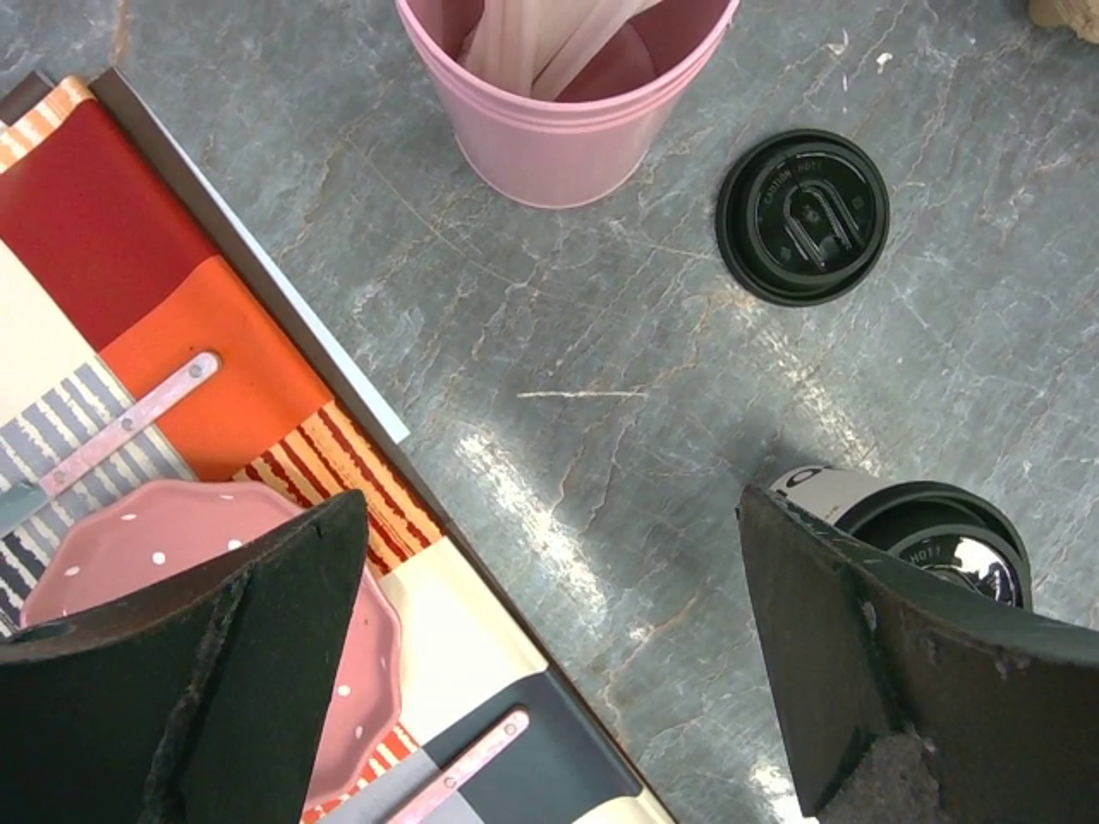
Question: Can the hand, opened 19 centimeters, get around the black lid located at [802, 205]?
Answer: yes

